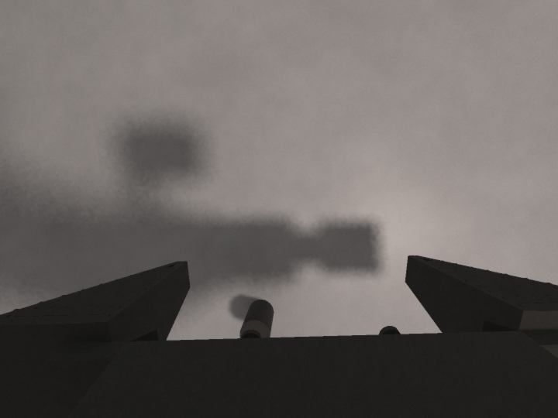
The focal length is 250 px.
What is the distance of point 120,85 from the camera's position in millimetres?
172

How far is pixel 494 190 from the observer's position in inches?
6.38

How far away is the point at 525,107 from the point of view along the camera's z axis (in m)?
0.159

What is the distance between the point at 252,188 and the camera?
0.559 ft

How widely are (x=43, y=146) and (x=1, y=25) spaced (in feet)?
0.295

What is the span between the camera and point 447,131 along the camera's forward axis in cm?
16.2

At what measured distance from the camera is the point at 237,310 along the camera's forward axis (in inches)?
6.89

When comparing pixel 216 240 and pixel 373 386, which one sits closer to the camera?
pixel 373 386

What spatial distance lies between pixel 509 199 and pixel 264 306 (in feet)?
0.579

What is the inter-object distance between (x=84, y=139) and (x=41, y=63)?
62mm

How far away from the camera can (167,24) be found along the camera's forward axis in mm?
169

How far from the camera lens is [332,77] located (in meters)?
0.164

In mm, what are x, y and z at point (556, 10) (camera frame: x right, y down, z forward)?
(175, -125, 155)

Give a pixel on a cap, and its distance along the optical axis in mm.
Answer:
[259, 318], 147 mm

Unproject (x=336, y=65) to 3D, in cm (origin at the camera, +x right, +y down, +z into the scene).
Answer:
(3.8, -9.6, 16.4)

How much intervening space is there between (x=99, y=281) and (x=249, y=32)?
8.06 inches

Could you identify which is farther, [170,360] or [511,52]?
[511,52]
